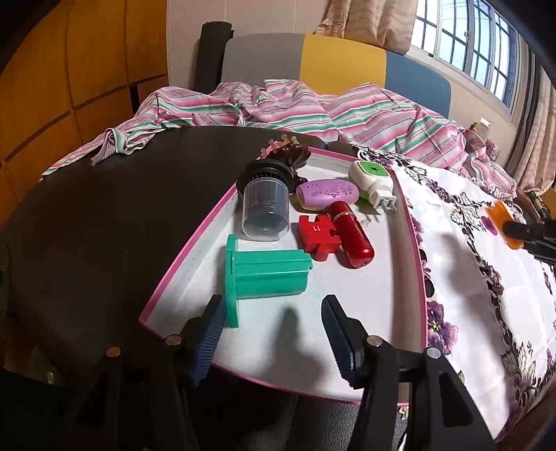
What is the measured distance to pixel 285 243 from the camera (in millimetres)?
205

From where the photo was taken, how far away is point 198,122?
0.502m

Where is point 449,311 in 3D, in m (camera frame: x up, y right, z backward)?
(-0.071, 0.179, -0.154)

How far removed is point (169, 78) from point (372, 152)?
1445 millimetres

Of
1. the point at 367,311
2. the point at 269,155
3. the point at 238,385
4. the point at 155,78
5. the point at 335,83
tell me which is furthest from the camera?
the point at 155,78

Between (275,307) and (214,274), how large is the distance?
0.195ft

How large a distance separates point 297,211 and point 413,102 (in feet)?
2.576

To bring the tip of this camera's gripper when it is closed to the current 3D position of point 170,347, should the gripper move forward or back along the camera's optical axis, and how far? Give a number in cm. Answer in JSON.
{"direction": "back", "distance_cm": 6.2}

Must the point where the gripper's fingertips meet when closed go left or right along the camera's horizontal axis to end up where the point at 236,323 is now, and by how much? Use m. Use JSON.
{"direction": "left", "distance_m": 0.025}

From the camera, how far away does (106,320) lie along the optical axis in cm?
14.3

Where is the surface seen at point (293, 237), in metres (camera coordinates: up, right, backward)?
(0.005, 0.020, -0.210)

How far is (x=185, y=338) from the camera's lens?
7.6 centimetres

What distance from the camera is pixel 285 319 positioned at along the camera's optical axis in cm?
15.3

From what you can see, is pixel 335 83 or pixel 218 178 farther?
pixel 335 83

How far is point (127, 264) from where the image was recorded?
0.188 meters

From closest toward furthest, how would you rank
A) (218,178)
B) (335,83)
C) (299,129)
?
(218,178)
(299,129)
(335,83)

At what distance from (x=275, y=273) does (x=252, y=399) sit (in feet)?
0.297

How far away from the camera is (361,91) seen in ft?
1.983

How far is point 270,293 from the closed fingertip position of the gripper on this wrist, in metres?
0.024

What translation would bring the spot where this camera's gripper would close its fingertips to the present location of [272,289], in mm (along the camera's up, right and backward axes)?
(1, 0, -20)

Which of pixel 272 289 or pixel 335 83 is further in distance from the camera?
pixel 335 83

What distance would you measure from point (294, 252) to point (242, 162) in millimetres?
234

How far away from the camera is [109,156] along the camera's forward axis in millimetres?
385

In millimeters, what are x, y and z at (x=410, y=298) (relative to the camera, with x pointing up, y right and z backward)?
(-48, 116, -149)

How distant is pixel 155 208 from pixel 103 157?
34.1 centimetres

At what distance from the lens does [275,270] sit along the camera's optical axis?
0.476 ft

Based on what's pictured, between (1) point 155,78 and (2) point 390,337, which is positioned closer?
(2) point 390,337
